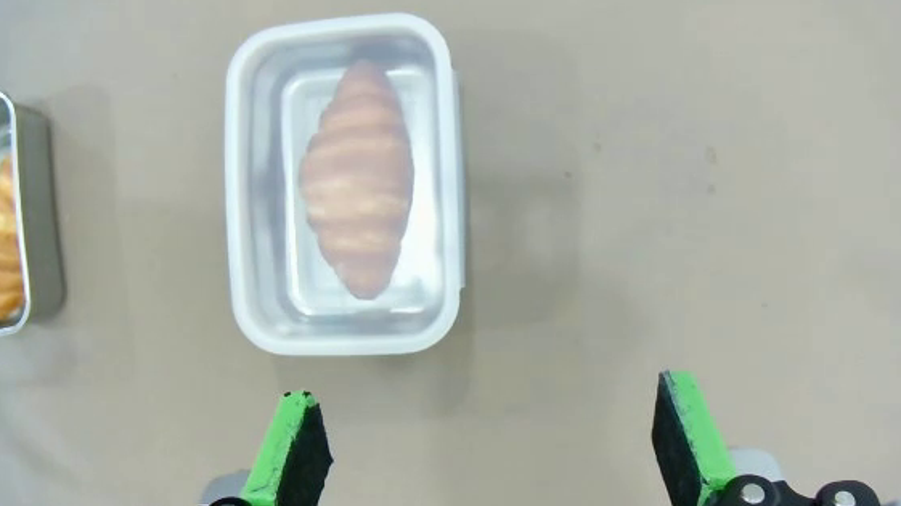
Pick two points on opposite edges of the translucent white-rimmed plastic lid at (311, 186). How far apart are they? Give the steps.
True size: about 15.2 cm
Opposite edges: (227, 189), (463, 182)
Apparent size = sqrt((463 - 227)^2 + (189 - 182)^2) = 236 px
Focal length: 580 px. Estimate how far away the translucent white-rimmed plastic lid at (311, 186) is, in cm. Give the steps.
Distance from the camera = focal length * true size / apparent size = 580 * 15.2 / 236 = 37.4 cm
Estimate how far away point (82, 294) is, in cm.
37.5
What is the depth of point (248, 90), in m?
0.359
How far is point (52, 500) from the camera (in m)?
0.389
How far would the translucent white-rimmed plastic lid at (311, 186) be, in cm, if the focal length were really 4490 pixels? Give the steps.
Distance from the camera = focal length * true size / apparent size = 4490 * 15.2 / 236 = 289.2 cm
